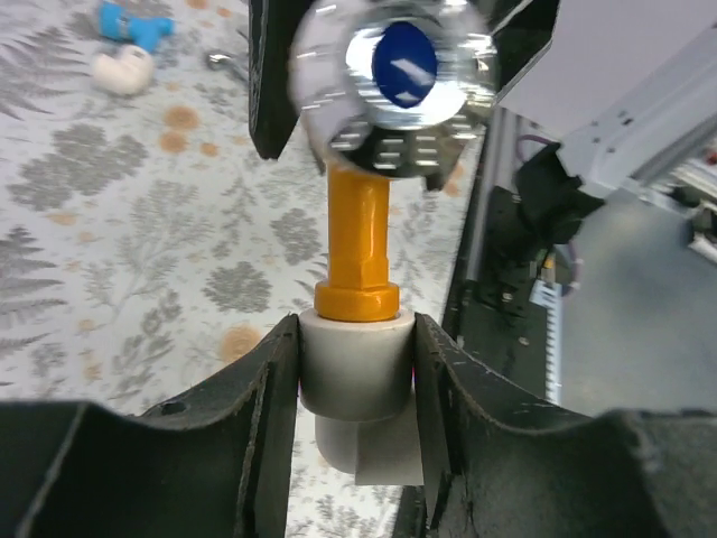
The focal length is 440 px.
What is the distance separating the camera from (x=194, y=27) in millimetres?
595

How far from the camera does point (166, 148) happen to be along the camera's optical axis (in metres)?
0.479

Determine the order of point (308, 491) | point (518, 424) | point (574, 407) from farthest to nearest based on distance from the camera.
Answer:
point (574, 407), point (308, 491), point (518, 424)

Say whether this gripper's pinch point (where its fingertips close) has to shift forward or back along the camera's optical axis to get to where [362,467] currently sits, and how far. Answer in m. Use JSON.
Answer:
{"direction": "back", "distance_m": 0.019}

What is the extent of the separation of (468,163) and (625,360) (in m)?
0.335

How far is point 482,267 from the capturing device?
1.762 ft

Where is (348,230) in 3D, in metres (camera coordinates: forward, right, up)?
(0.127, -0.005, 0.012)

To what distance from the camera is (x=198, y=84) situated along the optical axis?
0.542 m

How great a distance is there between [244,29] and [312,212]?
33.0 centimetres

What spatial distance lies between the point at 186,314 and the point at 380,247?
0.315 meters

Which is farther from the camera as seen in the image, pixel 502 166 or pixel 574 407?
pixel 502 166

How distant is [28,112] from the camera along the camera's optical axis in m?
0.444

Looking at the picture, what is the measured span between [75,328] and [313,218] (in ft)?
0.823

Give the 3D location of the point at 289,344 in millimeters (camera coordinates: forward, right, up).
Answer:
(119, -21, -20)

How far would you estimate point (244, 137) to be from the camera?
20.64 inches

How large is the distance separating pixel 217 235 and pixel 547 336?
0.389 metres

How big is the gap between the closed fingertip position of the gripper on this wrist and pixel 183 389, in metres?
0.271

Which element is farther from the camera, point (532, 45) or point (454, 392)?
point (532, 45)

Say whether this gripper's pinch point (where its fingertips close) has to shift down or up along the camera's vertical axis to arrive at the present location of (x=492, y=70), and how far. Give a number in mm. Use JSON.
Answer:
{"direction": "up", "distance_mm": 69}

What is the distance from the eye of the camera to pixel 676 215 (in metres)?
0.751

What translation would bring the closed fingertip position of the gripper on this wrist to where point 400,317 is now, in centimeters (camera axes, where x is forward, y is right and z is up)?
(-1.7, 1.3, 0.5)

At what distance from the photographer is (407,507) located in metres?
0.070

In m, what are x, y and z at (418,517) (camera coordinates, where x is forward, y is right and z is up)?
(0.069, 0.008, -0.039)

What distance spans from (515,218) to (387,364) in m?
0.453

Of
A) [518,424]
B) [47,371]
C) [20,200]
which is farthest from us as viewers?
[20,200]

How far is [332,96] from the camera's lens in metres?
0.103
